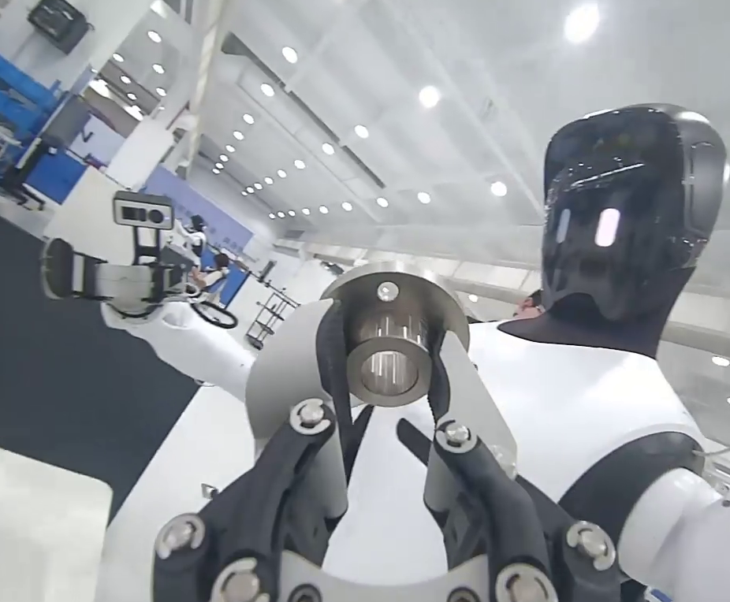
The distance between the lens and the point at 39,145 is 558 cm.
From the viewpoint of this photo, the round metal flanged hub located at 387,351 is 13 cm away.
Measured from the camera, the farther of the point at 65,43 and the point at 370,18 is the point at 370,18.
